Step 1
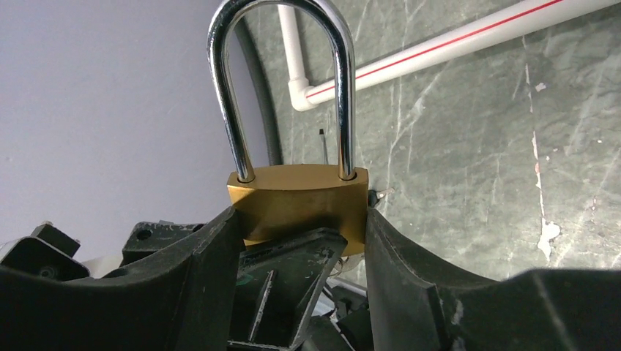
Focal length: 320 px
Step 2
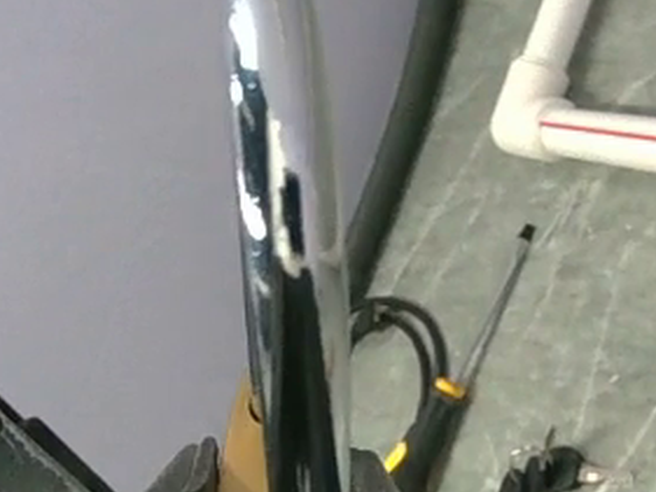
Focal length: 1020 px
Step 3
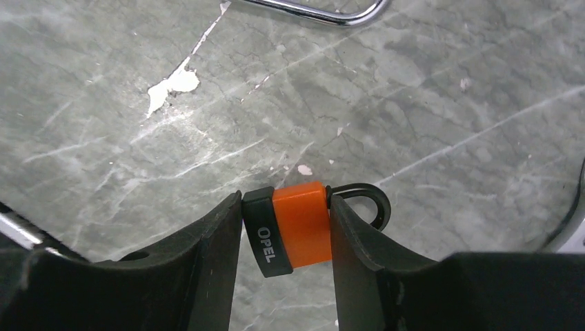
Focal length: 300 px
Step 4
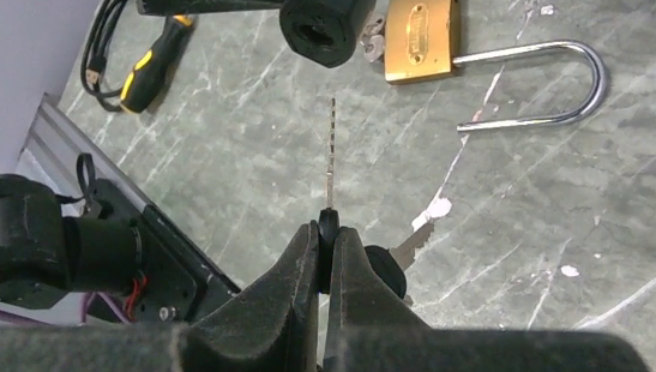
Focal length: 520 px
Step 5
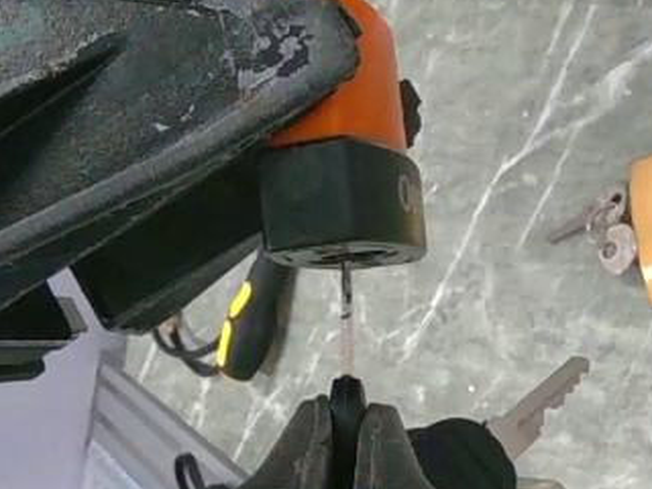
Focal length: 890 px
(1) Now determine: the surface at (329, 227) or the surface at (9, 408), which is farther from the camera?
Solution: surface at (9, 408)
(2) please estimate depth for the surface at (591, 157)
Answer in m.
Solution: 0.358
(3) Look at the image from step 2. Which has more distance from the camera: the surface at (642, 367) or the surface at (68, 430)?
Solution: surface at (68, 430)
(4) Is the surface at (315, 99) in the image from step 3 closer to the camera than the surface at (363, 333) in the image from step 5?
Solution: Yes
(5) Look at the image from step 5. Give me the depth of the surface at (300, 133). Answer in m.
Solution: 0.135
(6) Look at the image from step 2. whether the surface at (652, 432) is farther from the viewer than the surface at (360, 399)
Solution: No
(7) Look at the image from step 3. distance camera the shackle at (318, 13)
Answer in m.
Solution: 0.145
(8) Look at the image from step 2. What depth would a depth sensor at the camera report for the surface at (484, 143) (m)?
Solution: 0.626
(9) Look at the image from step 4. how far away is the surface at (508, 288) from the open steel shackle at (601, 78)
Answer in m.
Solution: 0.118
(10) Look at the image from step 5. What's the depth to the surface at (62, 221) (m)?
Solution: 0.130
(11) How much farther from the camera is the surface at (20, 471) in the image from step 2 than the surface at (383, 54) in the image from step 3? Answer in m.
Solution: 0.042
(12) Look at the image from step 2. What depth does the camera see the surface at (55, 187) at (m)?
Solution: 0.679
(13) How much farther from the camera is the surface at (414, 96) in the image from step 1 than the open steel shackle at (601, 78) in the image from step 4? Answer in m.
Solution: 0.109
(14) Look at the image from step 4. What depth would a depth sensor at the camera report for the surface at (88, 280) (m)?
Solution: 0.424
